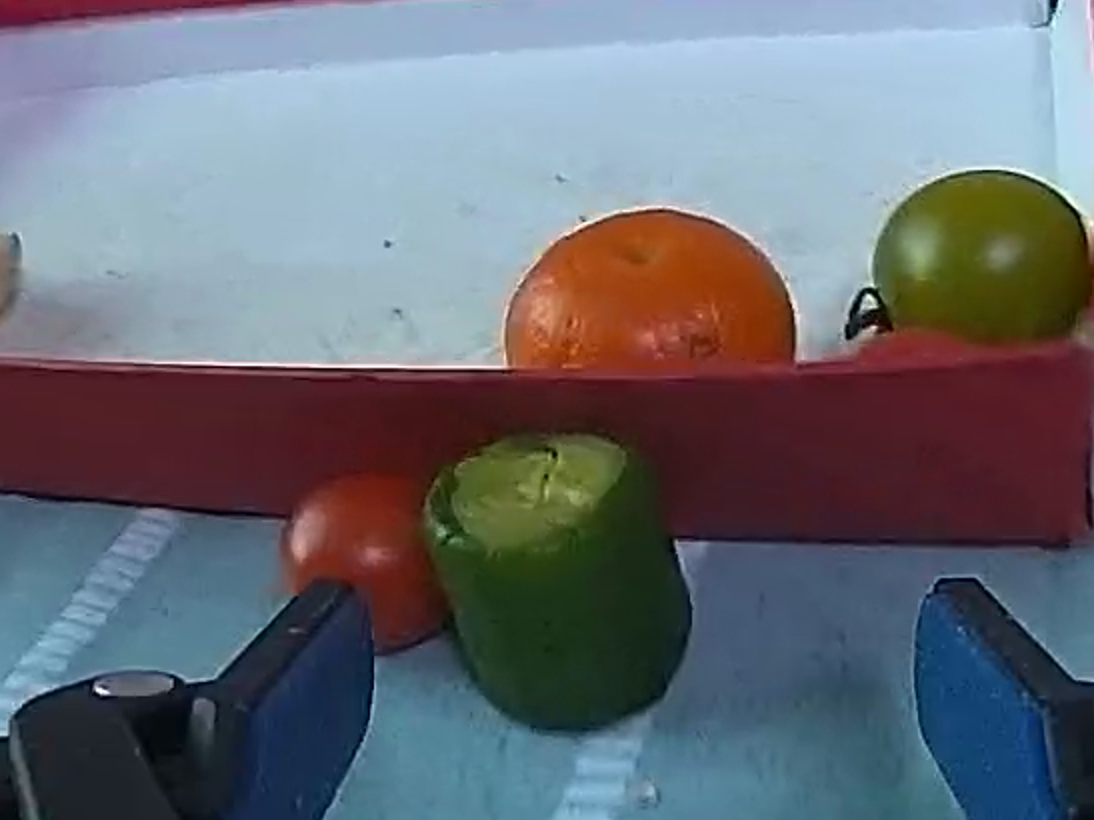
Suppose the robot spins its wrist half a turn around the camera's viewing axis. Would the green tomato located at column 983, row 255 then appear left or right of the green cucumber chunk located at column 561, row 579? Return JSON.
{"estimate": "left"}

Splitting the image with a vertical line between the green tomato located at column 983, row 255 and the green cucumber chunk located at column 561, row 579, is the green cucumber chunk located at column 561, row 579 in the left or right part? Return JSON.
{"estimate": "left"}

